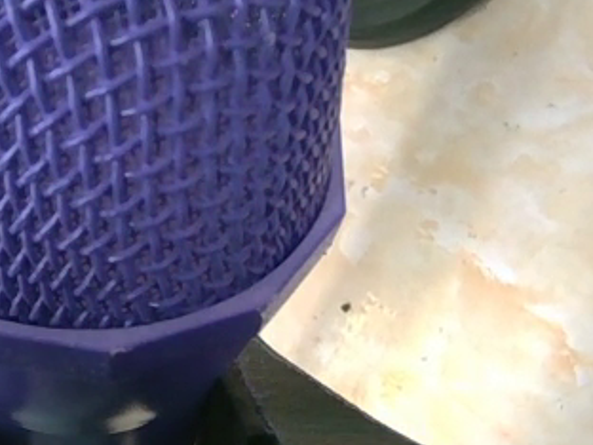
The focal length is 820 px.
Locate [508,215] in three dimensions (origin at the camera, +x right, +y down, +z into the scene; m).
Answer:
(0.070, -0.003, 0.306)

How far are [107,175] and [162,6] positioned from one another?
12mm

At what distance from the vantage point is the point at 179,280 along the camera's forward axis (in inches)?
2.53

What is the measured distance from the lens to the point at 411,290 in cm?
32.3

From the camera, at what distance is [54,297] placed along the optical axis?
0.06 m

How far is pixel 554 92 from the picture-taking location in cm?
30.2

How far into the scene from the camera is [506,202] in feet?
1.01

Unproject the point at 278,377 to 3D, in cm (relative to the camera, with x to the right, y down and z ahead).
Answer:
(-0.3, 1.9, 10.2)

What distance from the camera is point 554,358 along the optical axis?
11.52 inches

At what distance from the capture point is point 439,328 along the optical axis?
12.41 inches

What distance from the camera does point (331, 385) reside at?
1.106ft

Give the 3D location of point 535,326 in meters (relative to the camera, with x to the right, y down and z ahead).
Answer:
(0.076, 0.034, 0.297)

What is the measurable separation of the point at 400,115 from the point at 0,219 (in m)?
0.29

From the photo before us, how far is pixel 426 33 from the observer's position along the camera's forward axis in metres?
0.32
